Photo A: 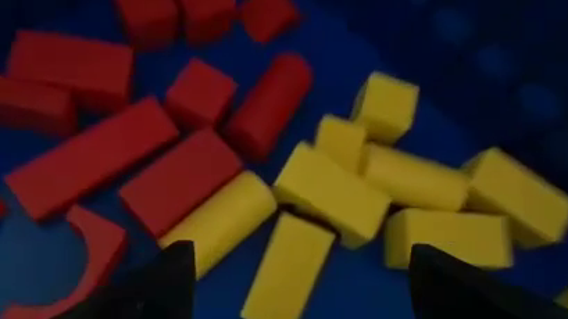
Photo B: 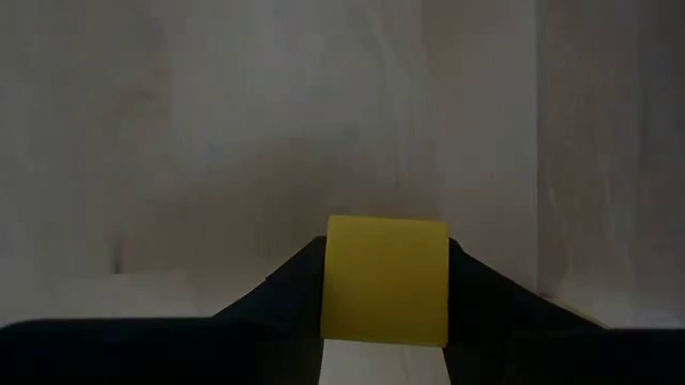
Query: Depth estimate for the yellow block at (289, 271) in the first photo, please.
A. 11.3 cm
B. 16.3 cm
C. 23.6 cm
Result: C
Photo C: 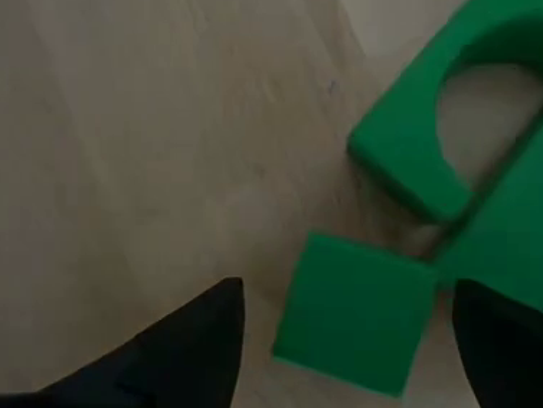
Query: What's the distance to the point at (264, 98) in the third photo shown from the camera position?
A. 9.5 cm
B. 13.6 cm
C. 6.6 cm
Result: B
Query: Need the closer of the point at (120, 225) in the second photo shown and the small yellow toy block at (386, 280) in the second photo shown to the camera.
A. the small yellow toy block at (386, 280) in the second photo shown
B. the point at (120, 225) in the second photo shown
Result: A
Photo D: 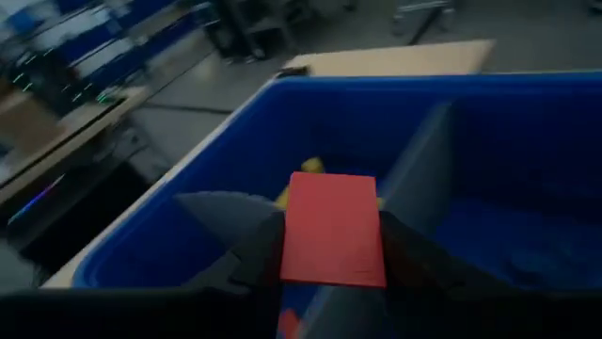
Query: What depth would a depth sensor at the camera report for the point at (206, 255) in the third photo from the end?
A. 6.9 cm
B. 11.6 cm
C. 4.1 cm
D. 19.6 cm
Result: B
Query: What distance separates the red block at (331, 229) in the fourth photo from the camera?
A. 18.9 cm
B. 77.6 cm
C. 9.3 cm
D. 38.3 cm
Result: C
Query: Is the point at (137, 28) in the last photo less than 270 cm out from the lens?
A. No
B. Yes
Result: A
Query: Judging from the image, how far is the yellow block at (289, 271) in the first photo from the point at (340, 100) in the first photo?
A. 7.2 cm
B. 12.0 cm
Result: B
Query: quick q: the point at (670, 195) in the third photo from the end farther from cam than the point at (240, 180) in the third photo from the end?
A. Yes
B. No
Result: A
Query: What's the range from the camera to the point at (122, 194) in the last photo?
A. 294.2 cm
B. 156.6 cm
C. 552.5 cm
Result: B
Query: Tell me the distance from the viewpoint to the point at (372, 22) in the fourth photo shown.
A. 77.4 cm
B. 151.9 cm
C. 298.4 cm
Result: C
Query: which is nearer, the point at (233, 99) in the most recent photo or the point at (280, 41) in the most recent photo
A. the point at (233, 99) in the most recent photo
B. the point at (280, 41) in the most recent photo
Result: A
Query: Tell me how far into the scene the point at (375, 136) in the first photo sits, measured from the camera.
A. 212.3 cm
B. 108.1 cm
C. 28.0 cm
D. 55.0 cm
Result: C
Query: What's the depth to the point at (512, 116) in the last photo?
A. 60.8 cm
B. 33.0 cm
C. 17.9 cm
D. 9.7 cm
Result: B
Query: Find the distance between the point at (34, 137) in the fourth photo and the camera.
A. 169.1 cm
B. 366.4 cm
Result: A
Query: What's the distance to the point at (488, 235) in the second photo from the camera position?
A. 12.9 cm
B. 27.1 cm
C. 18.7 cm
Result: A
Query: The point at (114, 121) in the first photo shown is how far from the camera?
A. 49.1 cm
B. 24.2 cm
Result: B
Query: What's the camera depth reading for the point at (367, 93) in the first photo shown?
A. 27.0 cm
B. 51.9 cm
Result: A
